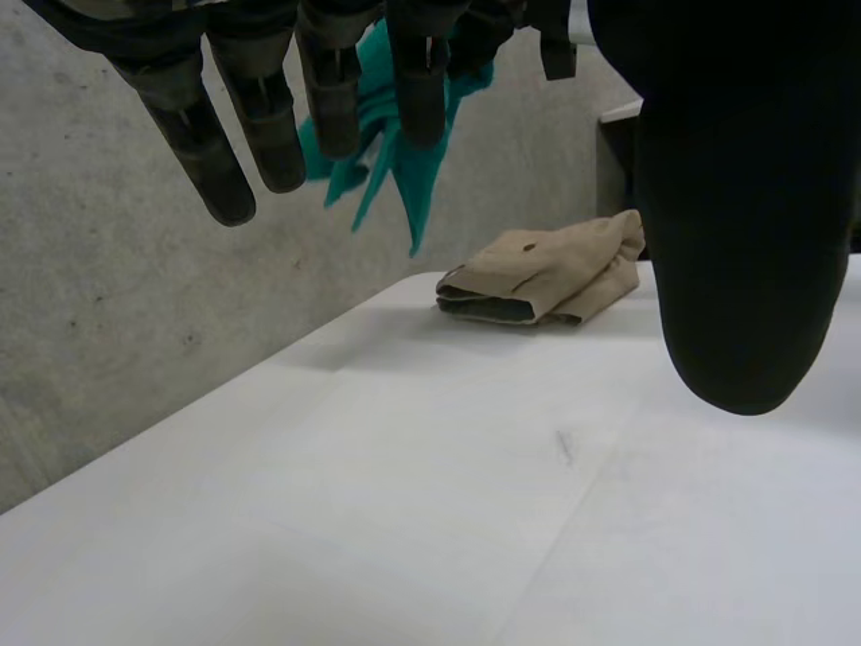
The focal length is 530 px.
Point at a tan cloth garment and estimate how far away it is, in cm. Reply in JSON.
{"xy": [563, 275], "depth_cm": 60.2}
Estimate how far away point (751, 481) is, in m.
0.325
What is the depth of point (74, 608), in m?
0.379
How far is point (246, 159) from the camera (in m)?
0.740
